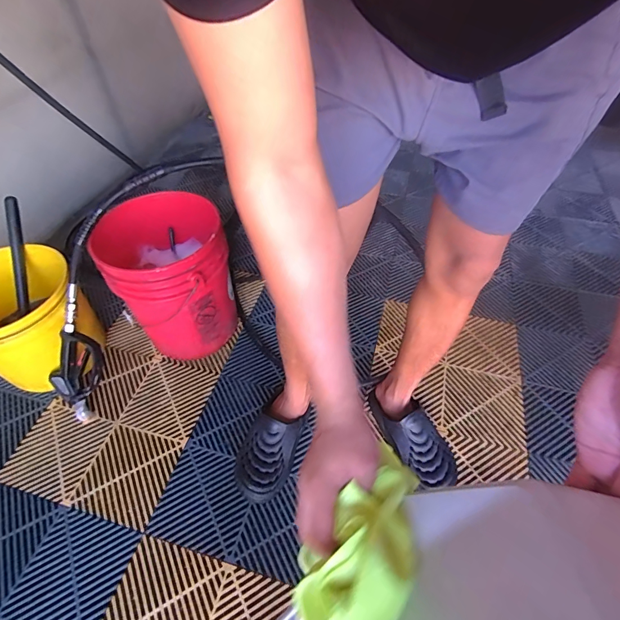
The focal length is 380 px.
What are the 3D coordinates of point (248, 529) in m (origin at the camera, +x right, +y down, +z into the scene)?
(-0.130, 0.464, 0.792)

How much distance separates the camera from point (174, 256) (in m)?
1.060

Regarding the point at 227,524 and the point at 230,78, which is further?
the point at 227,524

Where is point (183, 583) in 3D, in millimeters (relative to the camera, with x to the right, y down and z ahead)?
(-250, 539, 740)

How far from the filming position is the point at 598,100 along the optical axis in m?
0.424

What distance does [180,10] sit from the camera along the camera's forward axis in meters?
0.204

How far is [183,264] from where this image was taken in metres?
0.807

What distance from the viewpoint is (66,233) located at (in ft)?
4.512

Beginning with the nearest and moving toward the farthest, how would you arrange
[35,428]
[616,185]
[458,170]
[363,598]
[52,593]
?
[363,598], [458,170], [52,593], [35,428], [616,185]

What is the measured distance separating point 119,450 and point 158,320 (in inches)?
13.04

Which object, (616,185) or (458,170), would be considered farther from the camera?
(616,185)

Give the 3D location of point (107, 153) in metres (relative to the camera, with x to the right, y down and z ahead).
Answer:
(-0.861, -0.667, 1.598)

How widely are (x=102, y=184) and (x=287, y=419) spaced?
1377mm

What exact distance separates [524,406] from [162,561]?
35.62 inches

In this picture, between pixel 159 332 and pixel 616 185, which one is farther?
pixel 616 185

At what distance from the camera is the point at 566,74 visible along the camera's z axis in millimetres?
383

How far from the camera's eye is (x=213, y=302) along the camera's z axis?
0.938m

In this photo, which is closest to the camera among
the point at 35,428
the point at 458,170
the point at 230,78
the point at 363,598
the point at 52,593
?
the point at 230,78

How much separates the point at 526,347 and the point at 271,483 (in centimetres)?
78.6

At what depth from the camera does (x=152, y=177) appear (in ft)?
2.693

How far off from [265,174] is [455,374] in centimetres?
88.5

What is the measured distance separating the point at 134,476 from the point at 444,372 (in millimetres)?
813

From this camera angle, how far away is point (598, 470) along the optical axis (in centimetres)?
29.8
